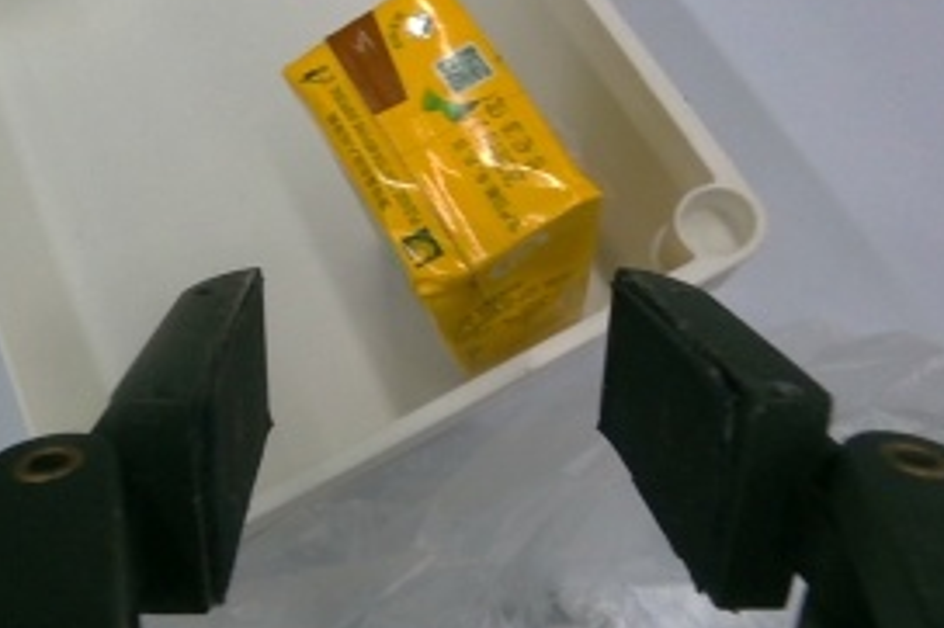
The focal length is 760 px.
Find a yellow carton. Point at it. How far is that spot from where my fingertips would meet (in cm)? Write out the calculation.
Where the fingertips would meet: at (454, 348), depth ≈ 11.2 cm
Yellow carton: at (480, 196), depth ≈ 14.4 cm
Forward = object depth − fingertip depth = 14.4 − 11.2 = 3.2 cm
Right of the fingertips ≈ 0.8 cm
Down from the fingertips ≈ -2.7 cm
Distance = √(forward² + right² + down²) = √(3.2² + 0.8² + (-2.7)²) = 4.3 cm
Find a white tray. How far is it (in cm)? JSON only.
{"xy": [105, 12], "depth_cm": 31.4}
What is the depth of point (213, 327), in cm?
8.6
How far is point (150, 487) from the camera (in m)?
0.072
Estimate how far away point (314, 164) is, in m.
0.275
